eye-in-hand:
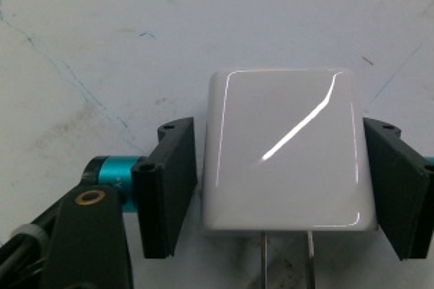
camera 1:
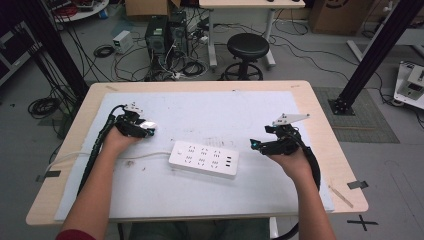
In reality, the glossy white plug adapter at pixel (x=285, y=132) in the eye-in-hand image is 41 mm wide.
